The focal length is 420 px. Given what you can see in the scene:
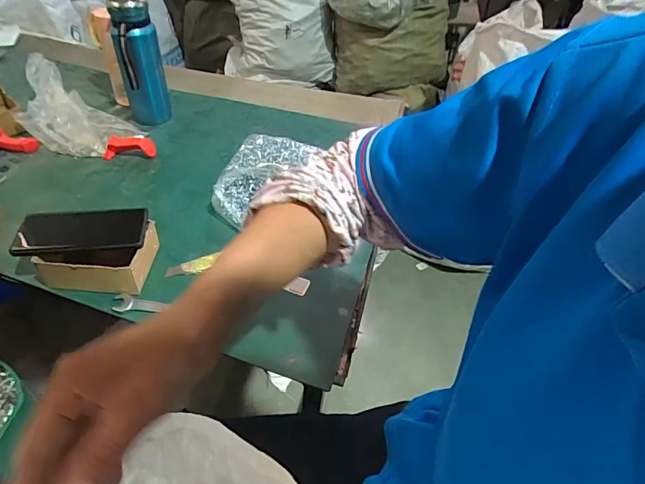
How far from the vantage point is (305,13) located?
152.9 cm

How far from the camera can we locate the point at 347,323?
1.761 feet

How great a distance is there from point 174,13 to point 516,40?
1.345 m

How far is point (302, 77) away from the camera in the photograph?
73.19 inches

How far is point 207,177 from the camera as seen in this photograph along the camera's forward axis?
711 millimetres

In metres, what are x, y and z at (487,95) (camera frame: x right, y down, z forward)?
(0.098, -0.088, 0.259)

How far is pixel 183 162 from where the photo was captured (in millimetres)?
725

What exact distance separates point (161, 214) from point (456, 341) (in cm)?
129.7

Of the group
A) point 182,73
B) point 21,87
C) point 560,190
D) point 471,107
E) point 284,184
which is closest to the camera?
point 560,190

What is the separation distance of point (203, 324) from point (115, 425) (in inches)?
2.73

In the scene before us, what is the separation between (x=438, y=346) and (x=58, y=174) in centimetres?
136.2

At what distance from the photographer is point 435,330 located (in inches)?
62.53

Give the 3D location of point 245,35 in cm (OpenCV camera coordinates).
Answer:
(-30.4, -80.8, 159.8)

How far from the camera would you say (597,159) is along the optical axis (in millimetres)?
203

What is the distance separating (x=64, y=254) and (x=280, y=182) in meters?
0.317

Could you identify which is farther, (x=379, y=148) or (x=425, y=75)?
(x=425, y=75)

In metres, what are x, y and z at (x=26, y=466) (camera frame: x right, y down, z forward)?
(-0.153, 0.117, 0.202)

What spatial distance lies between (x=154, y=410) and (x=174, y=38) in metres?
1.694

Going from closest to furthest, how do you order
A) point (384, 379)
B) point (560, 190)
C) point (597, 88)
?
point (597, 88), point (560, 190), point (384, 379)

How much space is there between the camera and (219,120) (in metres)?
0.868

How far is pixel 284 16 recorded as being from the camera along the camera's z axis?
1539 mm

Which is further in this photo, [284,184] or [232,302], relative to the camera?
[284,184]

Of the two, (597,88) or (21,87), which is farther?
(21,87)
